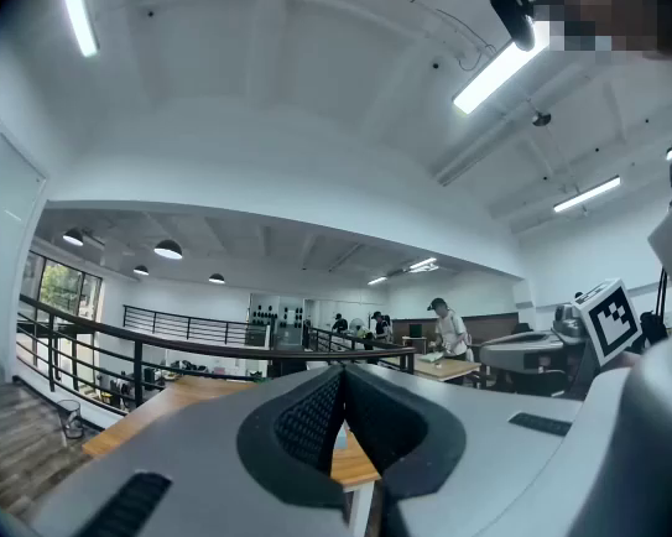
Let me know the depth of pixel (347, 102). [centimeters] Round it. 185 centimeters
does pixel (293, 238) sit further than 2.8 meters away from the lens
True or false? true
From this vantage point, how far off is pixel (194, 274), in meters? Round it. 5.97 meters
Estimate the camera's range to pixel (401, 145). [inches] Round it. 92 inches
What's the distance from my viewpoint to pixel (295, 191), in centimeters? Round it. 174 centimeters
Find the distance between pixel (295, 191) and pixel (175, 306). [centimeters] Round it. 728 centimeters
